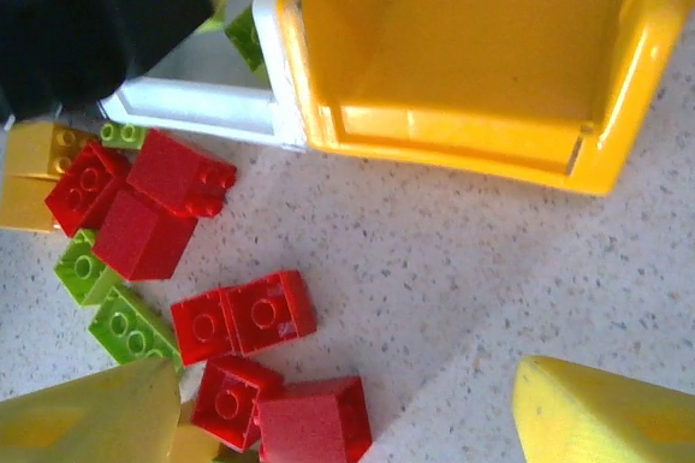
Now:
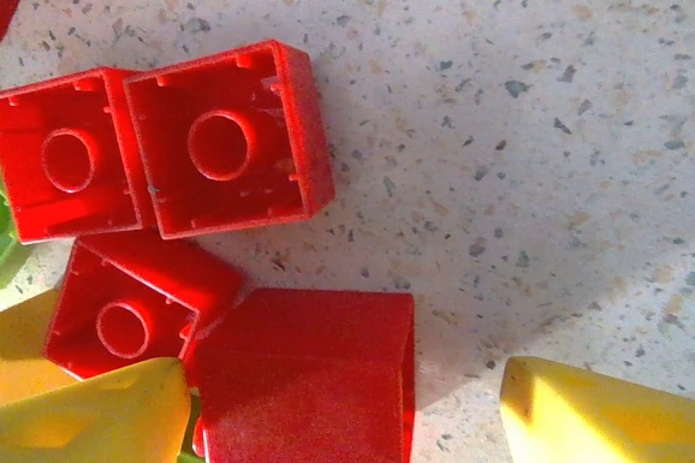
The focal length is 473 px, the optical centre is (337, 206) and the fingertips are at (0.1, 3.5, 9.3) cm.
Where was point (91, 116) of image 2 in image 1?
[213, 307]
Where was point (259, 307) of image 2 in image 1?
[289, 388]
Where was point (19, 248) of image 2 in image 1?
[180, 373]
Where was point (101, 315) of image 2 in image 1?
[217, 398]
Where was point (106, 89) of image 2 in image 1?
[219, 296]
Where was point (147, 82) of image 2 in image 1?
[234, 291]
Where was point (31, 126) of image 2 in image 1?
[188, 314]
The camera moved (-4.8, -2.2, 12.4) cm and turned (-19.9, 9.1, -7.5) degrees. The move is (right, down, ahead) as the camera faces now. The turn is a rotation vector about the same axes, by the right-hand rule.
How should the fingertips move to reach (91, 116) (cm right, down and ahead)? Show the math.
Same point in image 1: (213, 307)
Lens distortion: small
With the camera's turn undone = (213, 307) rotated by (19.9, -9.1, 7.5) degrees = (127, 119)
Shift in x = 127 − 91 = 36 px
Pixels from centre = 127 − 337 = -210 px
Depth = (focal length × move right − pixels from centre × move ahead) / shift = (473 × (-4.8) − (-210) × 12.4) / 36 = (-2270.4 − (-2604)) / 36 = 333.6 / 36 = 9.3 cm
Right of the camera = (x − centre x) × depth / focal length = (91 − 337) × 9.3 / 473 = -4.8 cm
Down from the camera = (y − centre y) × depth / focal length = (116 − 206) × 9.3 / 473 = -1.8 cm
Offset = (right, down, depth) − fingertips = (-4.8, -1.8, 9.3) − (0.1, 3.5, 9.3) = (-4.9, -5.3, 0.0) cm
Would closing now pinch that exact spot? no
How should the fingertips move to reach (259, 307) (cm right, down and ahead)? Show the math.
Same point in image 1: (289, 388)
Lens distortion: small
With the camera's turn undone = (289, 388) rotated by (19.9, -9.1, 7.5) degrees = (204, 206)
Shift in y = 206 − 307 = -101 px
Pixels from centre = 206 − 206 = 0 px
Depth = (focal length × move down − pixels from centre × move ahead) / shift = (473 × (-2.2) − 0 × 12.4) / (-101) = (-1040.6 − 0) / (-101) = -1040.6 / (-101) = 10.3 cm
Right of the camera = (x − centre x) × depth / focal length = (259 − 337) × 10.3 / 473 = -1.7 cm
Down from the camera = (y − centre y) × depth / focal length = (307 − 206) × 10.3 / 473 = 2.2 cm
Offset = (right, down, depth) − fingertips = (-1.7, 2.2, 10.3) − (0.1, 3.5, 9.3) = (-1.8, -1.3, 1.0) cm
Would closing now pinch that exact spot? maybe
